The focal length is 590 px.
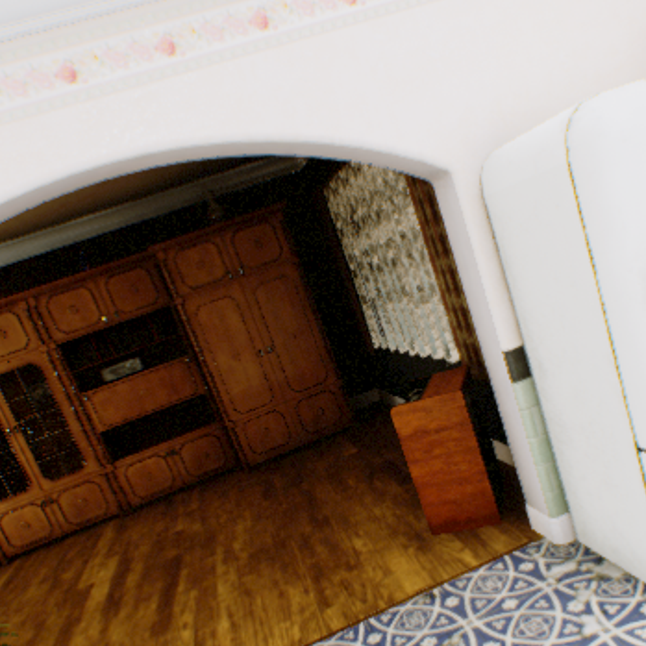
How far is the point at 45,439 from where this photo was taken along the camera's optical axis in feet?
21.9

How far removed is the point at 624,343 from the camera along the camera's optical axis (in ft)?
7.21

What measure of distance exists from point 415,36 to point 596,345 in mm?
1583

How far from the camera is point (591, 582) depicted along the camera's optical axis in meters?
2.62

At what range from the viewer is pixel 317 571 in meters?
3.68

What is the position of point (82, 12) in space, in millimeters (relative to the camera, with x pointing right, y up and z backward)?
(-918, 1164, -2544)

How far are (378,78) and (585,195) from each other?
1117 mm

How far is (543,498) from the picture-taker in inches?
119

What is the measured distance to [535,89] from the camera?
2944 millimetres

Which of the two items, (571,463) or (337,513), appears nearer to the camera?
(571,463)

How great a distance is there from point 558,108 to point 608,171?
100 centimetres

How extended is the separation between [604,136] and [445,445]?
197 centimetres

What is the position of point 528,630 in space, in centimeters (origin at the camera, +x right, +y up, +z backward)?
(93, -139, -245)

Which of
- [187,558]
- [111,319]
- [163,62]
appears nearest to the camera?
[163,62]

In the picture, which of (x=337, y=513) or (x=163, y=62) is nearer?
(x=163, y=62)

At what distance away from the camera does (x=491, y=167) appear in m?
2.76

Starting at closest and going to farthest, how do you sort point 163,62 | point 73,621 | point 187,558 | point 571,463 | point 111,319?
point 163,62
point 571,463
point 73,621
point 187,558
point 111,319

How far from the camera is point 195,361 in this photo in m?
6.63

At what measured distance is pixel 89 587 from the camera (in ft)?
15.7

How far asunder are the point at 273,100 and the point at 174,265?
12.7 ft

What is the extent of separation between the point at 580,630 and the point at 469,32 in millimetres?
2703

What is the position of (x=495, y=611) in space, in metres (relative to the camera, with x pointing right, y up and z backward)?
(0.84, -1.41, -2.66)

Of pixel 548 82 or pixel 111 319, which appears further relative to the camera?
pixel 111 319
